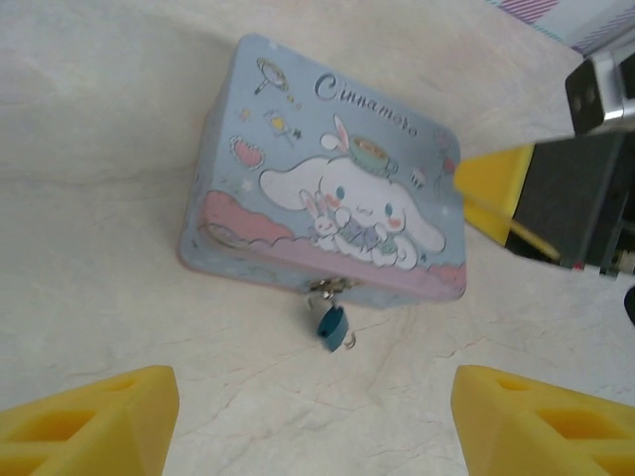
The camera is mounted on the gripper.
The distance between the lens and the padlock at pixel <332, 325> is 25.5 centimetres.
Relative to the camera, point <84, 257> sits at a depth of 21.5 centimetres.
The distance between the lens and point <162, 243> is 23.8 centimetres.
